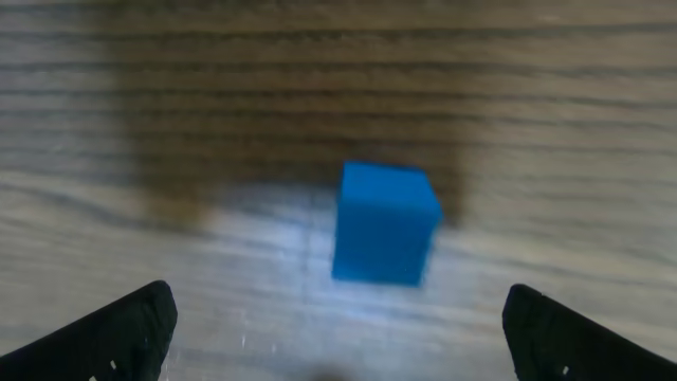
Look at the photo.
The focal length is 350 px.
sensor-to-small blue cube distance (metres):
0.09
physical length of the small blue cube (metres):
0.04
